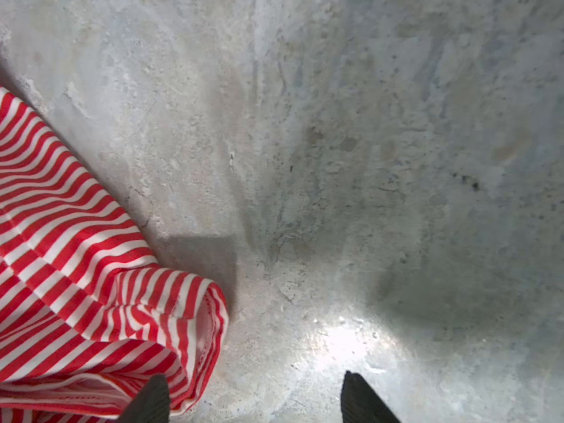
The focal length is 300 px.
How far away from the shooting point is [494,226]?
0.103 m

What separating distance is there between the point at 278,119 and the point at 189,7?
0.060 m

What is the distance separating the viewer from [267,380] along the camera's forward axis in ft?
0.466

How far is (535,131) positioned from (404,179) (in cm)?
3.6

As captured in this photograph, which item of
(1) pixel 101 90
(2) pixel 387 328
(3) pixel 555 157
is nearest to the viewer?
(3) pixel 555 157

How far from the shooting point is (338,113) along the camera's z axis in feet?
0.369

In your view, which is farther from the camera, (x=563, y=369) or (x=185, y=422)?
(x=185, y=422)

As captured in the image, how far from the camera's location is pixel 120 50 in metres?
0.141

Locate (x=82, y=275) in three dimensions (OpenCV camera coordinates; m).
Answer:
(-0.096, 0.029, 0.134)

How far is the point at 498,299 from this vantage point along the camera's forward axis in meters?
0.105

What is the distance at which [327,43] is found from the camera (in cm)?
11.0

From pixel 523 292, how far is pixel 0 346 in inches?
8.58

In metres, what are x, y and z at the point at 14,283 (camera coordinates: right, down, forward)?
(-0.138, 0.035, 0.139)

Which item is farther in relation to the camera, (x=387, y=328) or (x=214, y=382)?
(x=214, y=382)

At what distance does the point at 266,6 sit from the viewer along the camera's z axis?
0.115m

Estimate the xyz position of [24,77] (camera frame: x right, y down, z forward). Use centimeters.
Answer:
(-15.7, -7.6, 16.8)

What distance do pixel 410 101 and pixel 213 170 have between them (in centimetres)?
8.0

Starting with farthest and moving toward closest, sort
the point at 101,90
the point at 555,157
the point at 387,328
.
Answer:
the point at 101,90 → the point at 387,328 → the point at 555,157

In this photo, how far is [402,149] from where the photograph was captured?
10.8 cm

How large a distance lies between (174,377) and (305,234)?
9.4 cm

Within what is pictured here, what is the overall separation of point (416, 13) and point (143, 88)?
11.6 cm

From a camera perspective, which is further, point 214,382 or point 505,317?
point 214,382

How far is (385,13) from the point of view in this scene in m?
0.103
